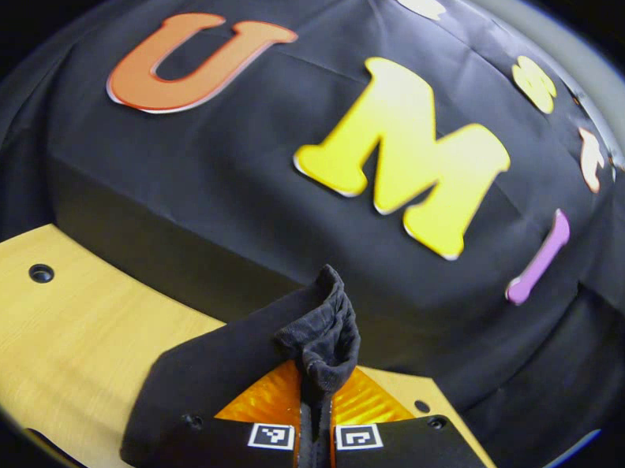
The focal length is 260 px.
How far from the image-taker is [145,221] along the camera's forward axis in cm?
34.8

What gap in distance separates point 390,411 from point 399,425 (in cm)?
1.5

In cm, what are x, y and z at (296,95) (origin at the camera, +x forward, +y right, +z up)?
(32.4, -2.6, 23.5)

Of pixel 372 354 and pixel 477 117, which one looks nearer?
pixel 477 117

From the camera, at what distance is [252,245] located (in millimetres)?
382

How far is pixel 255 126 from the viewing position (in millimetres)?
329

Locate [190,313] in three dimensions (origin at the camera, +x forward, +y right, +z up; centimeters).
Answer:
(42.0, -23.5, -16.6)

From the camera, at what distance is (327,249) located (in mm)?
401

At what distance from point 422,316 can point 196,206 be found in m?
0.467

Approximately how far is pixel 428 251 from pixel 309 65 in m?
0.415

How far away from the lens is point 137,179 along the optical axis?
326 mm

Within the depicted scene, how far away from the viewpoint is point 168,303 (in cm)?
40.8

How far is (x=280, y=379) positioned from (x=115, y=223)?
1.397ft

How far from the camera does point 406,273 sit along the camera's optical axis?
0.428 metres

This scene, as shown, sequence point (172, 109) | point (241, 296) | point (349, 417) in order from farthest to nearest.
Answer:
1. point (241, 296)
2. point (172, 109)
3. point (349, 417)

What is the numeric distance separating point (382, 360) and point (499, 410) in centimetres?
57.9

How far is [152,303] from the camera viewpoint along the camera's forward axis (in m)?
0.385

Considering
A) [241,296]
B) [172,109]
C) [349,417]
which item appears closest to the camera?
[349,417]

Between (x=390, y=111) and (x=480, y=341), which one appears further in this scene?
(x=480, y=341)

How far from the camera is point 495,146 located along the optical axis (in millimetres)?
378

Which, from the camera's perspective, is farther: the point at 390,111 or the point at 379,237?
the point at 379,237

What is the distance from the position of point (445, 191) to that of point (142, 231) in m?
0.520

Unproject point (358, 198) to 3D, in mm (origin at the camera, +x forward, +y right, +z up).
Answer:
(380, 70, 62)
